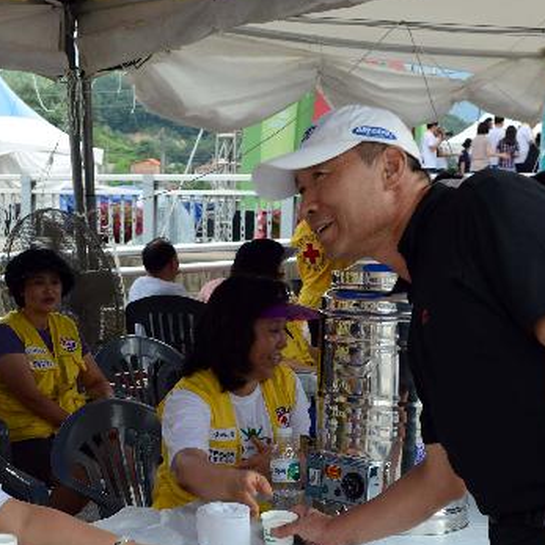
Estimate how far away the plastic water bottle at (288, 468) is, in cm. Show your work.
Opposite edges: (286, 427), (285, 509)
Real size ≈ 22.5 cm
Size in pixels = √((286 − 285)² + (509 − 427)²) = 82 px
Focal length ≈ 1060 px
Distance = focal length × real size ÷ size in pixels = 1060 × 22.5 ÷ 82 = 290.9 cm
